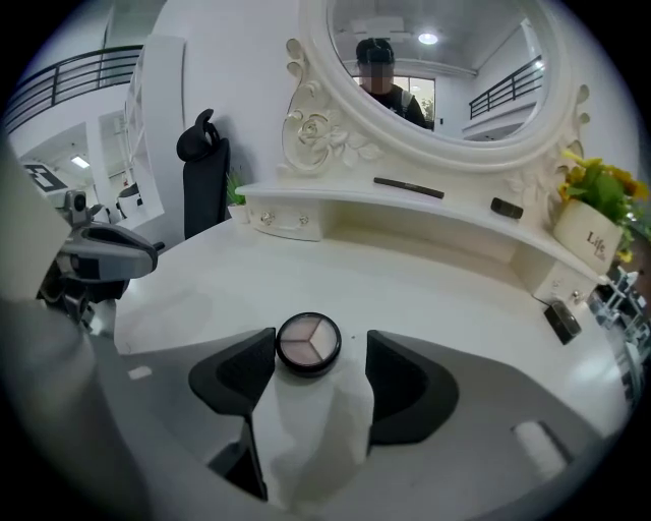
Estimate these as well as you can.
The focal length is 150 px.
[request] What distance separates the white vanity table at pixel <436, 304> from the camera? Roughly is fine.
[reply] 0.15 m
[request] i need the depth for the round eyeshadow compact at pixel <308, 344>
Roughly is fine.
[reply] 0.10 m
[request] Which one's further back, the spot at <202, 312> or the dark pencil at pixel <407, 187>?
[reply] the dark pencil at pixel <407, 187>
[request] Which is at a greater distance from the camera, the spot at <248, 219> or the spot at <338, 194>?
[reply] the spot at <248, 219>
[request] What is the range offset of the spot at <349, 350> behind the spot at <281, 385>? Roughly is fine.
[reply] 0.02 m
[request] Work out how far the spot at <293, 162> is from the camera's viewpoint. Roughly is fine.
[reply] 0.31 m
